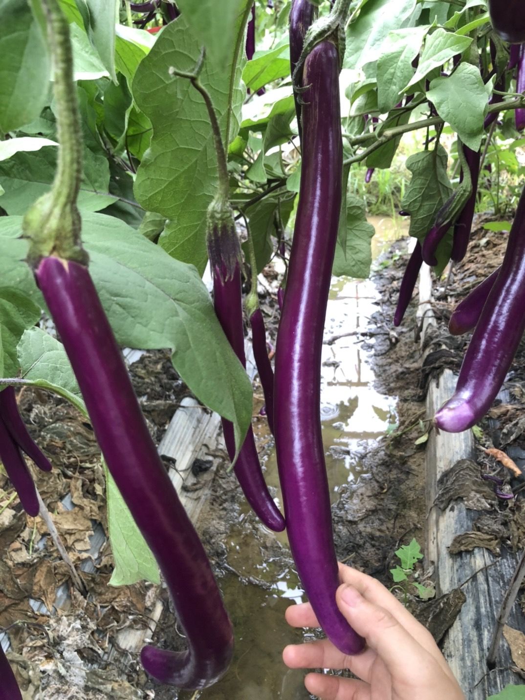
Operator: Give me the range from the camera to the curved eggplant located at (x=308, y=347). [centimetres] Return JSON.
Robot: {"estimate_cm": 52.3}
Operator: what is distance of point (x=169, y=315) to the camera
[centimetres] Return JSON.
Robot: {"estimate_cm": 48.7}
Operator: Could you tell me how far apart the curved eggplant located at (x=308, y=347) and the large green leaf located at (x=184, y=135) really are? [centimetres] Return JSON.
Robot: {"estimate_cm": 17.2}
